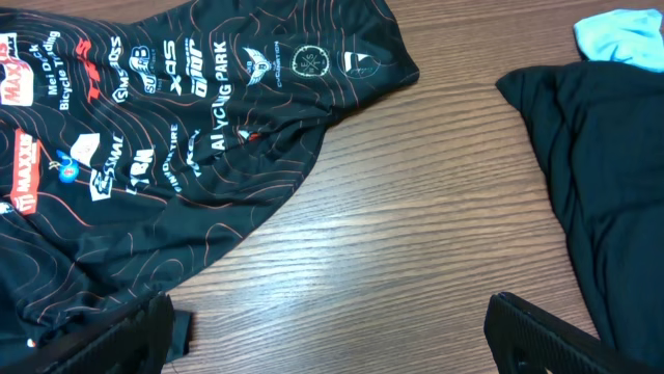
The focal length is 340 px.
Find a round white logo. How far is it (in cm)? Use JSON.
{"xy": [309, 63], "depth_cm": 36.3}
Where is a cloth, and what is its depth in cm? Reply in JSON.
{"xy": [588, 105], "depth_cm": 32.6}
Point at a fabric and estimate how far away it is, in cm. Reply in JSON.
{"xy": [169, 110], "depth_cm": 35.1}
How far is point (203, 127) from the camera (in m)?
0.351
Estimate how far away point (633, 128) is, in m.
0.321
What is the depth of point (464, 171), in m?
0.349
